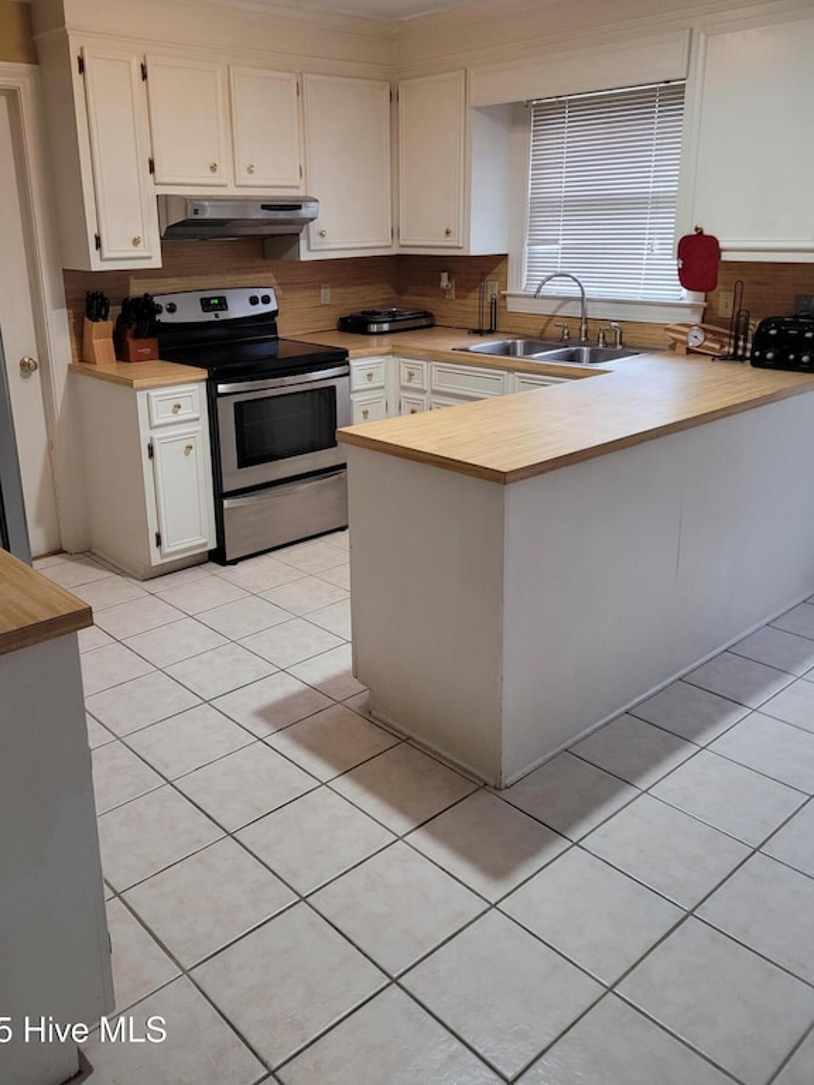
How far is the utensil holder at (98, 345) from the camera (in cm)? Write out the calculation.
Opposite edges: (99, 320), (99, 366)
Actual size ≈ 20.7 cm
Size in the image = 366 − 320 = 46 px
Focal length ≈ 890 px
Depth = focal length × actual size ÷ size in the image = 890 × 20.7 ÷ 46 = 400.5 cm
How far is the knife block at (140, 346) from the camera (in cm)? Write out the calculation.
Opposite edges: (120, 347), (158, 347)
Actual size ≈ 17.4 cm
Size in the image = 158 − 120 = 38 px
Depth = focal length × actual size ÷ size in the image = 890 × 17.4 ÷ 38 = 407.5 cm
